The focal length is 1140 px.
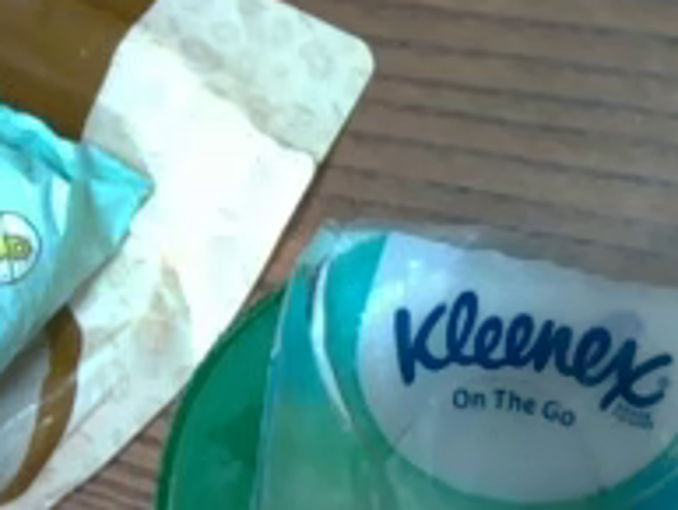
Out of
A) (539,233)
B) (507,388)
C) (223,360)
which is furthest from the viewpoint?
(539,233)

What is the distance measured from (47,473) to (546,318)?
14.3 centimetres

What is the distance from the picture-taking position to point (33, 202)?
22.0 centimetres

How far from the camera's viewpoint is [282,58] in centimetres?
23.9

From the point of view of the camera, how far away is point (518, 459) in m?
0.112

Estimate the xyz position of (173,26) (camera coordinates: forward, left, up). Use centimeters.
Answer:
(23.9, 3.1, 4.5)

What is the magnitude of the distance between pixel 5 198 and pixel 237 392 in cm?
8.8

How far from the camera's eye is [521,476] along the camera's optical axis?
112mm

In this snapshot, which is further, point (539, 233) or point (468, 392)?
point (539, 233)

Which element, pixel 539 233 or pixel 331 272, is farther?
pixel 539 233

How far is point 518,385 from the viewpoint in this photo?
114mm

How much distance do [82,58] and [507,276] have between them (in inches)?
5.64

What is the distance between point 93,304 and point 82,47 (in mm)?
50

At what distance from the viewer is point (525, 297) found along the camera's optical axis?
11.7 cm

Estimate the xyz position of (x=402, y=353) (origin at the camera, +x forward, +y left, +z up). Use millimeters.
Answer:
(118, -7, -10)

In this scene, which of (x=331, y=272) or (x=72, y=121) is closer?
(x=331, y=272)

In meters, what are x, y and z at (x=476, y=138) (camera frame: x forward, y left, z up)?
(0.230, -0.028, 0.023)

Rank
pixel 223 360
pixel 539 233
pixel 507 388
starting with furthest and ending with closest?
pixel 539 233
pixel 223 360
pixel 507 388

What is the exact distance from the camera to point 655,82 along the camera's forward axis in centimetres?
22.2

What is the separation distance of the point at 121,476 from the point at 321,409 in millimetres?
131

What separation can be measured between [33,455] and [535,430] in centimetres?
13.9

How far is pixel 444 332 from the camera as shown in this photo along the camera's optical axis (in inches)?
4.64

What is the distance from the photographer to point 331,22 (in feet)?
0.792
